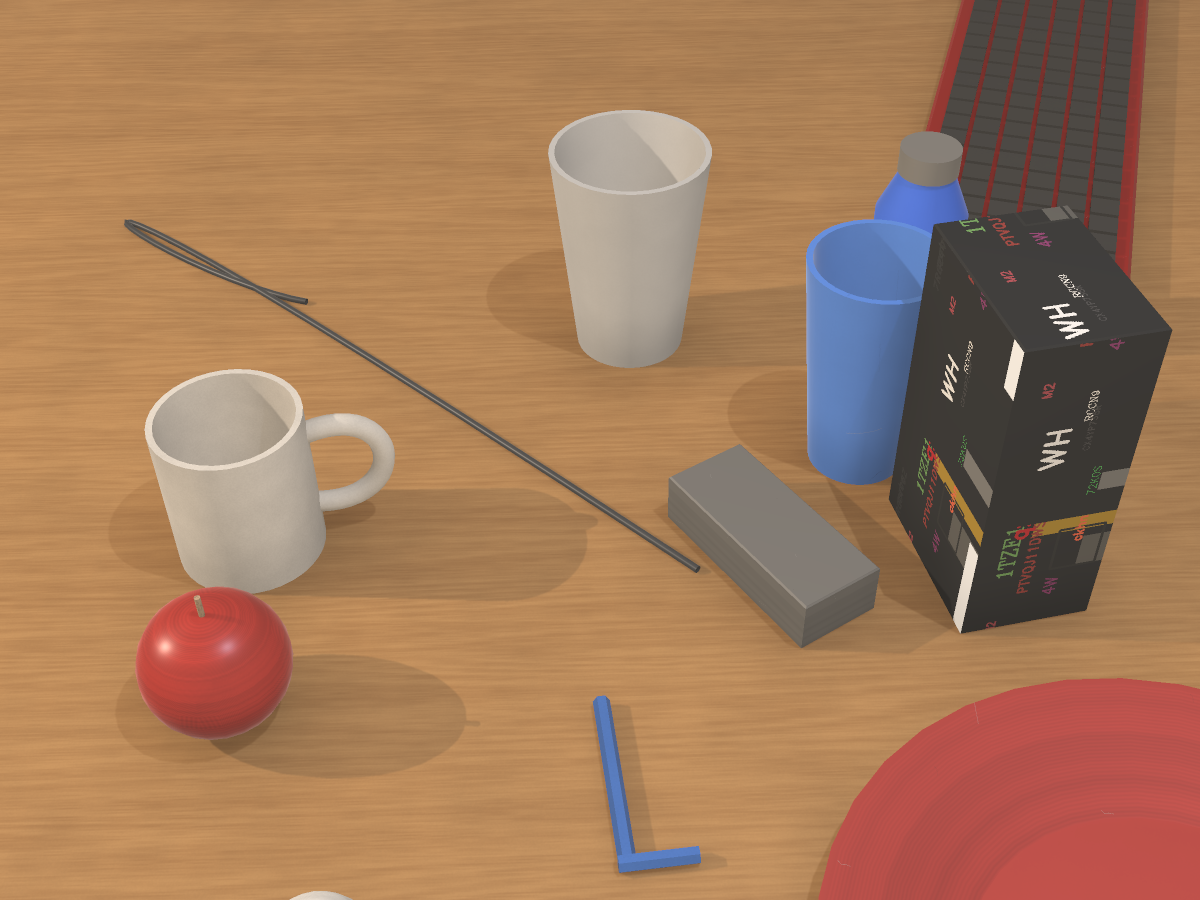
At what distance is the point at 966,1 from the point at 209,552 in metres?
0.711

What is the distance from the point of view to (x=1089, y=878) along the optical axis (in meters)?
0.553

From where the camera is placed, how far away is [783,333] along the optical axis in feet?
2.654

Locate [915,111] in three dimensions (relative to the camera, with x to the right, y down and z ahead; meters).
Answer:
(0.209, -0.224, 0.987)

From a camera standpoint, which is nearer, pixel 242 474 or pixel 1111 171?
pixel 242 474

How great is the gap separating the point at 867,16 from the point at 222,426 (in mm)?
629

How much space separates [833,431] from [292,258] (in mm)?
350

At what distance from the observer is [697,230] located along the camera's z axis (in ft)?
2.457

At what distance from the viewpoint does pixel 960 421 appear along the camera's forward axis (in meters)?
0.611

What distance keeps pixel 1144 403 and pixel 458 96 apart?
575 millimetres

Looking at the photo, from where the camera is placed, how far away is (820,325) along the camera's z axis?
664 mm

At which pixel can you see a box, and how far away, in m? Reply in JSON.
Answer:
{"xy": [1021, 413], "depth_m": 0.564}

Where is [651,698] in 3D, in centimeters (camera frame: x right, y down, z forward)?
(2.2, 10.4, 62.4)

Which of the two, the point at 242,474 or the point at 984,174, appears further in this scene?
the point at 984,174

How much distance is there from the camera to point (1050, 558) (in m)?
0.626

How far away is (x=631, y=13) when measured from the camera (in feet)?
3.606

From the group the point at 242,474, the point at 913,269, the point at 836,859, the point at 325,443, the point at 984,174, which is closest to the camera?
the point at 836,859

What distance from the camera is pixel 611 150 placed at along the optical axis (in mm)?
772
